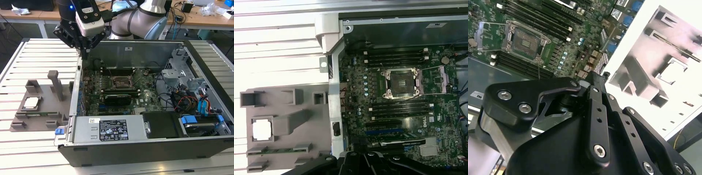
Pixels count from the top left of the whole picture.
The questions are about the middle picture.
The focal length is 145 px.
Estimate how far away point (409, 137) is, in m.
0.297
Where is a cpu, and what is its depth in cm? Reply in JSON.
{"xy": [261, 130], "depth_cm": 34.5}
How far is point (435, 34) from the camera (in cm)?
29.6
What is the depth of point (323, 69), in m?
0.222
